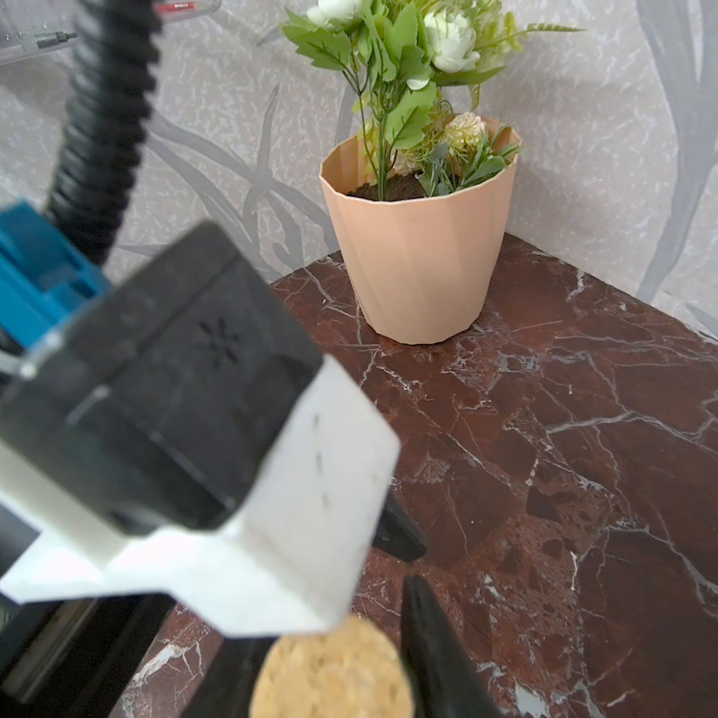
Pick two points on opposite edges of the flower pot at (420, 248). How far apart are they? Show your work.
Physical span: about 16.8 cm
Edges: (336, 235), (498, 253)
Apparent span = sqrt((498 - 336)^2 + (253 - 235)^2) = 163 px
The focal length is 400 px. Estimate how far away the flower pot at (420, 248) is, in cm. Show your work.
Distance = focal length * physical span / apparent span = 400 * 16.8 / 163 = 41.2 cm
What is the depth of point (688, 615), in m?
0.28
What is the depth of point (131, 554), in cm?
5.8
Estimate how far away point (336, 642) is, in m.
0.06
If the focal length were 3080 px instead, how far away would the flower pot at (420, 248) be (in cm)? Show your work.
Distance = focal length * physical span / apparent span = 3080 * 16.8 / 163 = 317.4 cm
